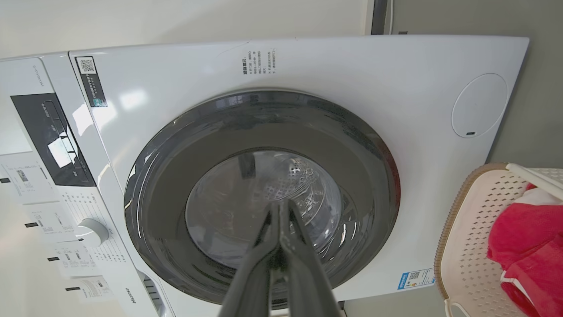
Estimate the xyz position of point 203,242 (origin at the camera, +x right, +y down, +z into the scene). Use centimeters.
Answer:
(-16.5, 17.5, 49.8)

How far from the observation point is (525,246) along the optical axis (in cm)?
37.8

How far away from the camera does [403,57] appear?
0.422 meters

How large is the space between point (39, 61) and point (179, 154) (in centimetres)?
24.3

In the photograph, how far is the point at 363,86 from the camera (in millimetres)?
425

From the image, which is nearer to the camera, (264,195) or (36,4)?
(264,195)

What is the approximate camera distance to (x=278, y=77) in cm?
39.5

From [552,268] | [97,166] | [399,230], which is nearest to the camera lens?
[552,268]

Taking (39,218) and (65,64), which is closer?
(65,64)

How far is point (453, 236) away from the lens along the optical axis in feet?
1.534

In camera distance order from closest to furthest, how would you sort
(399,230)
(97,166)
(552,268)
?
1. (552,268)
2. (97,166)
3. (399,230)

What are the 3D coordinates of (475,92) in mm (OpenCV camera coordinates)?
(357, -121, 467)

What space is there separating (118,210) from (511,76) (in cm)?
78.8

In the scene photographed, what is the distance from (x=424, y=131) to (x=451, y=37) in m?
0.158

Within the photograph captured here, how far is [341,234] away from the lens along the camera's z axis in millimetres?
500

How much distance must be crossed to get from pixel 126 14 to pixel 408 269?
43.32 inches

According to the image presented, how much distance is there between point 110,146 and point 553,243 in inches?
27.53

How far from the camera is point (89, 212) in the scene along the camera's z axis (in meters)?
0.470

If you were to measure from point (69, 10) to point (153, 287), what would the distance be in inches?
32.47

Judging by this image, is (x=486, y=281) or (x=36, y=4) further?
(x=36, y=4)

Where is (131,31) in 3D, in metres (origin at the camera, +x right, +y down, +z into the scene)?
(-0.462, -0.389, 0.783)

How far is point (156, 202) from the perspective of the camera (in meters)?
0.403

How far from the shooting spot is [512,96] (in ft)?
1.596
